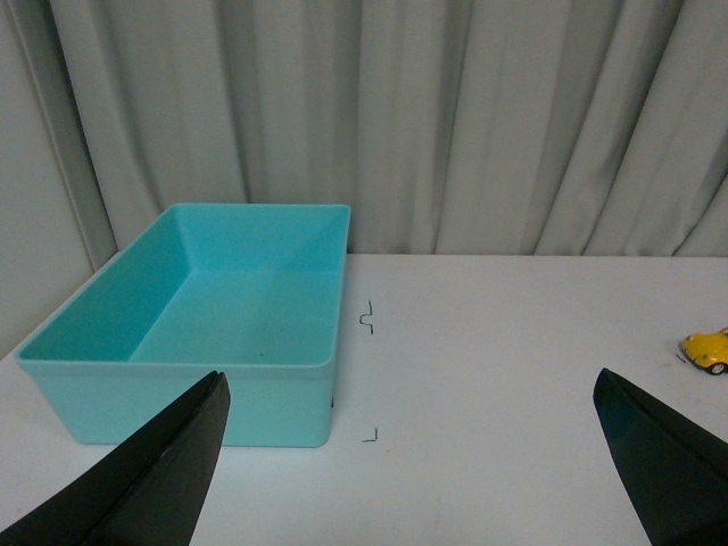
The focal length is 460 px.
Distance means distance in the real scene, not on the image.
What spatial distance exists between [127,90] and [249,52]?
6.12 inches

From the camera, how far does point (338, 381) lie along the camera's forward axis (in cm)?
46.2

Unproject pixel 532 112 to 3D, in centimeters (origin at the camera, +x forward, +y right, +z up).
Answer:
(55.1, 20.7, 20.5)

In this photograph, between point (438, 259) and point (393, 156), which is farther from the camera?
point (438, 259)

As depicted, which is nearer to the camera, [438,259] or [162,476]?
[162,476]

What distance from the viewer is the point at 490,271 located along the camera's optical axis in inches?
26.55

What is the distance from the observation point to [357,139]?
1.875 feet

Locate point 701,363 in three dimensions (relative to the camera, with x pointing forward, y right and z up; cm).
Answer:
(47.8, 35.9, -8.9)

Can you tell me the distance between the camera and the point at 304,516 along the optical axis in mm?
338

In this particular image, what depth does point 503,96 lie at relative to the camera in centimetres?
54.3

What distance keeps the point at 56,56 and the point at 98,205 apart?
0.593 ft

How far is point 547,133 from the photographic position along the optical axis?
578mm

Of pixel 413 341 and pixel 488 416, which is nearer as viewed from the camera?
pixel 488 416

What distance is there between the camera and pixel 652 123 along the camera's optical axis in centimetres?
55.8

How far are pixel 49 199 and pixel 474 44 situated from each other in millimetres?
527

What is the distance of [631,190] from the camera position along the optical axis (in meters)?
0.604

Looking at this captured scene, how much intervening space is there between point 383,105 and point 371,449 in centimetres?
39.0
